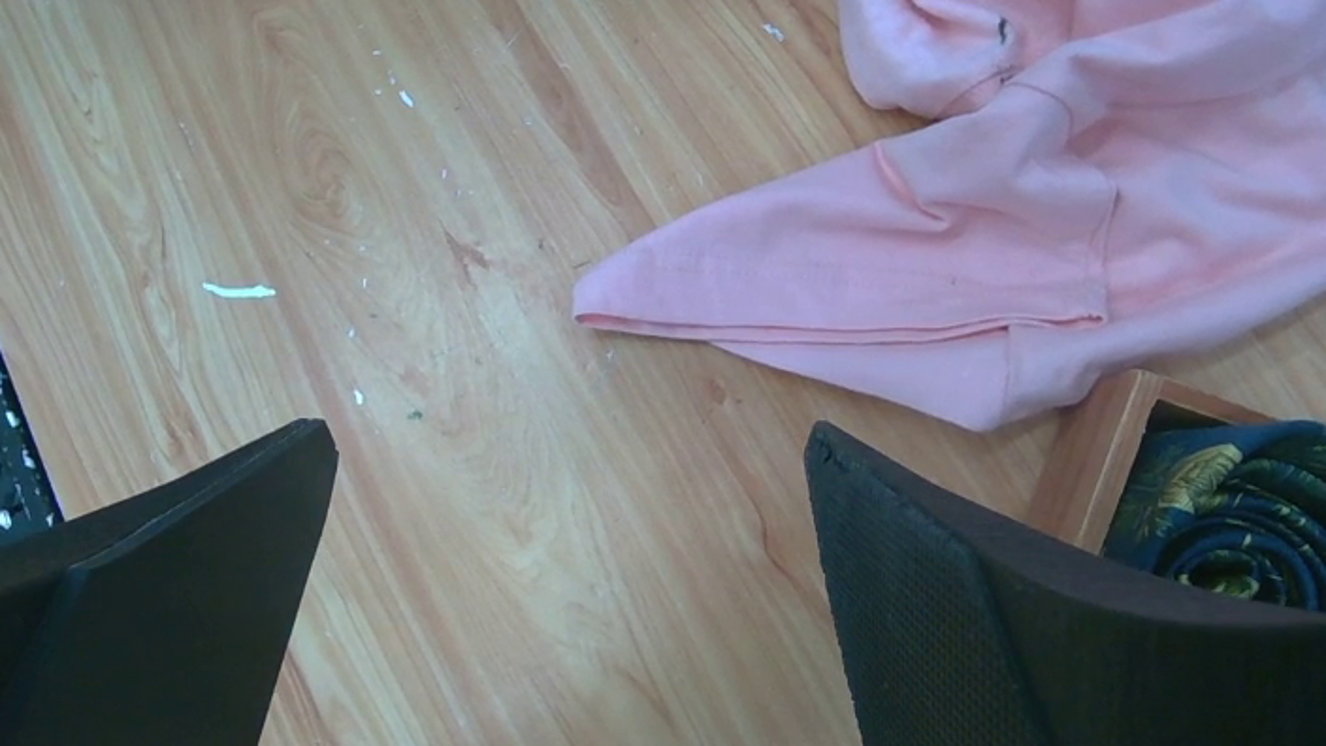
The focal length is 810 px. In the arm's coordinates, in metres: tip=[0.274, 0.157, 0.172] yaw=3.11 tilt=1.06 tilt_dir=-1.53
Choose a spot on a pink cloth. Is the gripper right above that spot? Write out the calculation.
Pink cloth: pixel (1140, 189)
Going straight down, the gripper lands at: (628, 465)
Error right in the picture ≈ 0.170 m
Error up in the picture ≈ 0.087 m
Picture right, in the arm's axes = (cos(yaw), sin(yaw)) = (cos(3.11), sin(3.11)) = (-1.000, 0.032)
Picture up, in the arm's axes = (-sin(yaw), cos(yaw)) = (-0.032, -1.000)
Move = error right × picture right + error up × picture up = 0.170 × (-1.000, 0.032) + 0.087 × (-0.032, -1.000) = (-0.173, -0.082) m
New position = tip + move = (0.274, 0.157) + (-0.173, -0.082) = (0.101, 0.075) m
Distance to move = √((-0.173)² + (-0.082)²) = 0.191 m
Lined up (within 0.02 m)? 0.191 ≥ 0.02, so no
